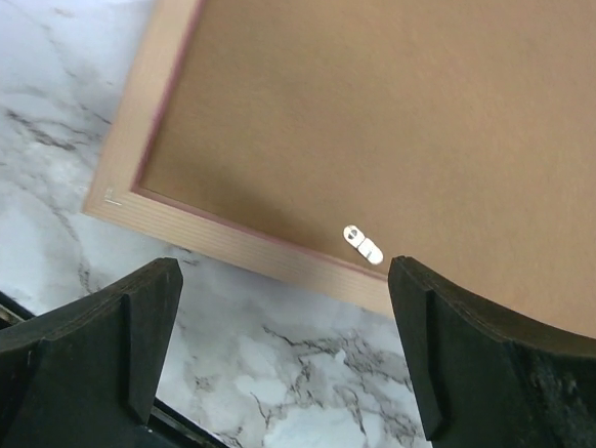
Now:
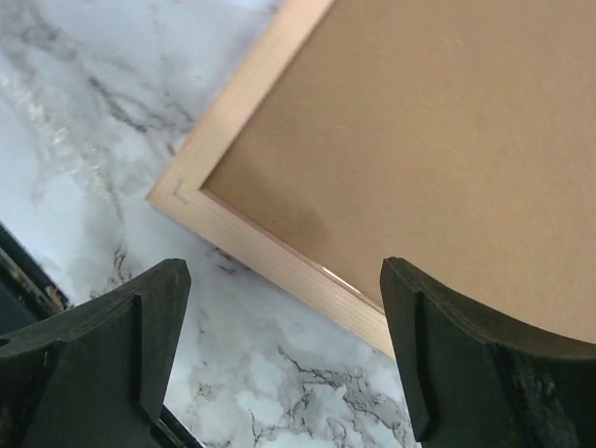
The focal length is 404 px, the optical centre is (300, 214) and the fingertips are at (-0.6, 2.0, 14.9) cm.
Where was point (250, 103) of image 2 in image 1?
[156, 91]
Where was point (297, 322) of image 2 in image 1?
[275, 298]
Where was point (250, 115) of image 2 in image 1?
[159, 104]
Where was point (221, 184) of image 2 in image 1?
[154, 179]
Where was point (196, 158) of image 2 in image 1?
[118, 160]
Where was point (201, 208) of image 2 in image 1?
[139, 208]
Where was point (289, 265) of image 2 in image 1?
[252, 246]
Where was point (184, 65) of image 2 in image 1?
[93, 74]
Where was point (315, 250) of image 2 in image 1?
[277, 227]
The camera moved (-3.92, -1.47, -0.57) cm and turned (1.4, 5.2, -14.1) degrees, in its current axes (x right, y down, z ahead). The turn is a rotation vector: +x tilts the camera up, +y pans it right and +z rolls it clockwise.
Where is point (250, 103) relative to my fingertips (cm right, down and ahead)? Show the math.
In image 1: (156, 91)
Lens distortion: small
Without the rotation = (156, 91) rotated by (-1.4, -5.2, 14.1) degrees = (150, 61)
Shift in x = 150 - 250 = -100 px
Pixels from centre = 150 - 300 = -150 px
Depth = (focal length · move right - pixels from centre · move ahead) / shift = (404 · (-3.92) - (-150) · (-0.57)) / (-100) = (-1583.68 - 85.5) / (-100) = -1669.18 / (-100) = 16.7 cm
Right of the camera = (x - centre x) · depth / focal length = (250 - 300) · 16.7 / 404 = -2.1 cm
Down from the camera = (y - centre y) · depth / focal length = (103 - 214) · 16.7 / 404 = -4.6 cm
From the fingertips = (right, down, depth) - fingertips = (-2.1, -4.6, 16.7) - (-0.6, 2.0, 14.9) = (-1.5, -6.6, 1.8) cm
Would closing now pinch that exact spot? no
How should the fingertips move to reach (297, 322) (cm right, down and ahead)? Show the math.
In image 1: (275, 298)
Lens distortion: small
Without the rotation = (275, 298) rotated by (-1.4, -5.2, 14.1) degrees = (217, 296)
Shift in x = 217 - 297 = -80 px
Pixels from centre = 217 - 300 = -83 px
Depth = (focal length · move right - pixels from centre · move ahead) / shift = (404 · (-3.92) - (-83) · (-0.57)) / (-80) = (-1583.68 - 47.31) / (-80) = -1630.99 / (-80) = 20.4 cm
Right of the camera = (x - centre x) · depth / focal length = (297 - 300) · 20.4 / 404 = -0.2 cm
Down from the camera = (y - centre y) · depth / focal length = (322 - 214) · 20.4 / 404 = 5.5 cm
From the fingertips = (right, down, depth) - fingertips = (-0.2, 5.5, 20.4) - (-0.6, 2.0, 14.9) = (0.4, 3.5, 5.5) cm
Would closing now pinch that exact spot? no
